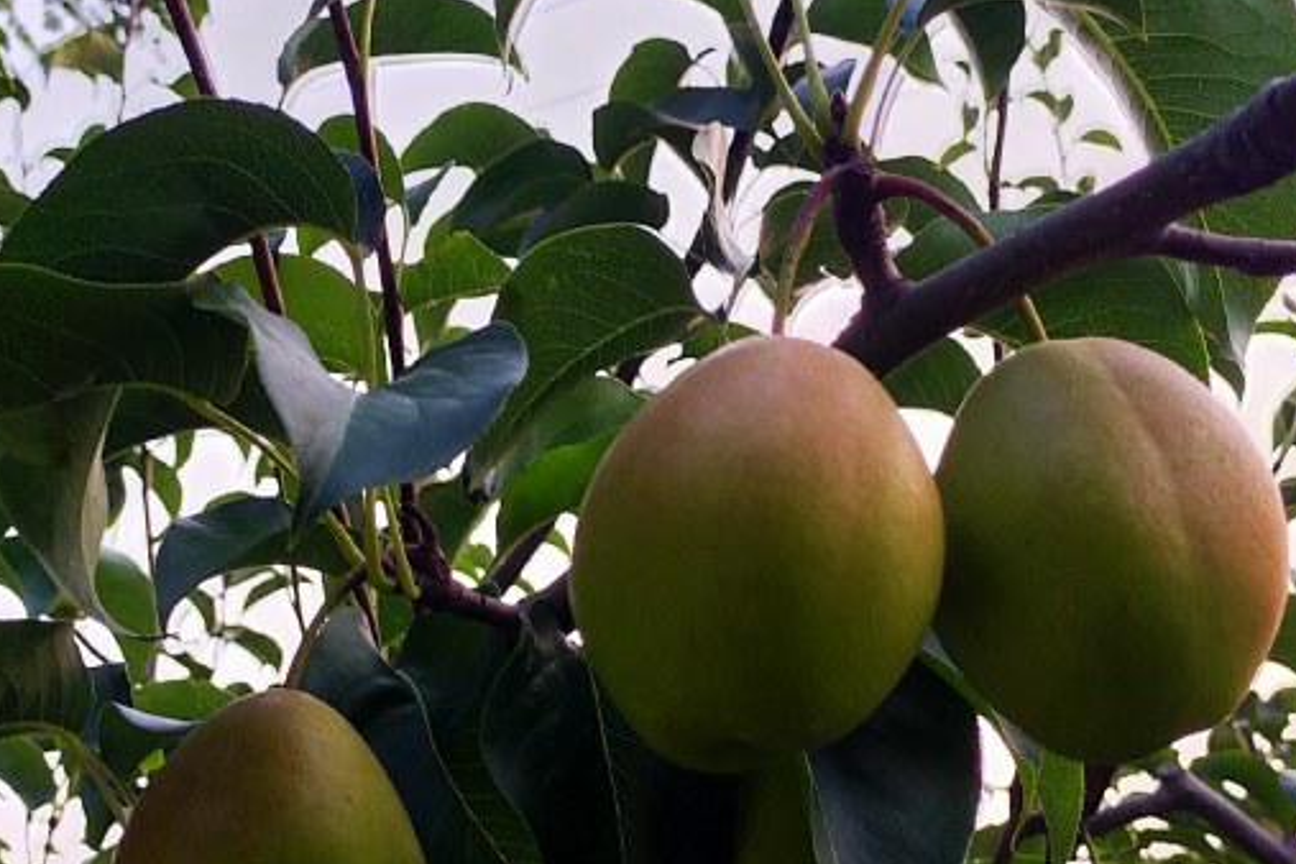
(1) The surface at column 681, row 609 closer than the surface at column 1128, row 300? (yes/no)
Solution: yes
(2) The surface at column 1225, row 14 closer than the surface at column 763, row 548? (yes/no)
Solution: no
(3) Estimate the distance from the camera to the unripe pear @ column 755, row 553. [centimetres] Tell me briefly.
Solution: Depth: 37.7 centimetres.
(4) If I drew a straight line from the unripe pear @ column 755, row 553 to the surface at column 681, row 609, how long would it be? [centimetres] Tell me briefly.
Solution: ~1.5 centimetres
